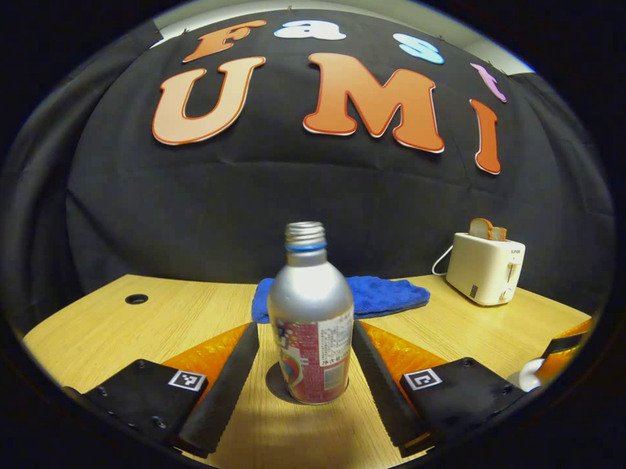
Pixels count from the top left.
The estimated depth of the dark round coaster at (273, 384) from the camera is 5.7 inches.
The distance between the lens and the point at (175, 157) is 13.4 inches.
The depth of the point at (471, 253) is 12.8 inches.
